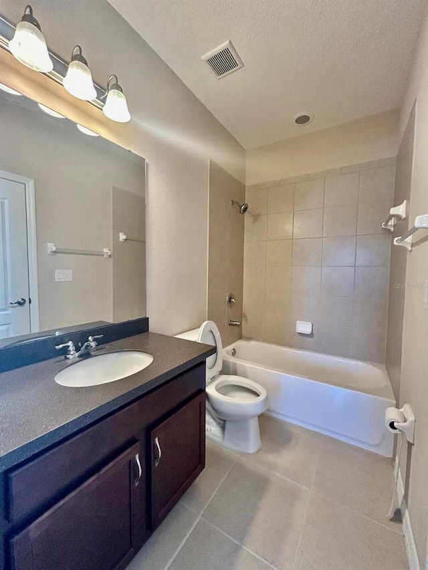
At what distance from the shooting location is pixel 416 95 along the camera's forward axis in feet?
4.42

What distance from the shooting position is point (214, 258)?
2227 mm

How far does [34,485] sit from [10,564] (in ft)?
0.52

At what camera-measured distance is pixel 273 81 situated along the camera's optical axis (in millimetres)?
1730

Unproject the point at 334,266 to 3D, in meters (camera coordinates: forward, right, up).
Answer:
(2.27, 1.18, 0.18)

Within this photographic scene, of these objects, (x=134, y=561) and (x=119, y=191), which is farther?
(x=119, y=191)

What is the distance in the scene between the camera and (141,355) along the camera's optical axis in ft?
3.89

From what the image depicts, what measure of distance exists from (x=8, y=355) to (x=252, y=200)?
2.53 metres

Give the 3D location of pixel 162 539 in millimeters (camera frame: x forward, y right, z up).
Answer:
(1062, -234, -1167)

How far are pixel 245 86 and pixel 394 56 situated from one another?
0.97 metres

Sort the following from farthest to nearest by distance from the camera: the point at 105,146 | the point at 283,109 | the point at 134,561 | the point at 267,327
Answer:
1. the point at 267,327
2. the point at 283,109
3. the point at 105,146
4. the point at 134,561

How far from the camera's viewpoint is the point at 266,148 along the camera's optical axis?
8.52 feet

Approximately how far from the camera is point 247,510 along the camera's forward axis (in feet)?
3.93

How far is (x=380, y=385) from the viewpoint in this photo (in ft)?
6.13

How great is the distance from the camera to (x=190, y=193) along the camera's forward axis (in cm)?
189

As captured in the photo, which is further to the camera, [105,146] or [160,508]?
[105,146]

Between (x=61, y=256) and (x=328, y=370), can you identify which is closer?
(x=61, y=256)

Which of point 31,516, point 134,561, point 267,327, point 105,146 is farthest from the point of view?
point 267,327

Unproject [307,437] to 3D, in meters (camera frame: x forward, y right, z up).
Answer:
(1.75, 0.71, -1.15)

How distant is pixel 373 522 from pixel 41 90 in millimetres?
2546

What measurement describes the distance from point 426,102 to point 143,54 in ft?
5.24

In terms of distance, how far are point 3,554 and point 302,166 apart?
298cm

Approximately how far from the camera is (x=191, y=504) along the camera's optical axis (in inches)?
48.5
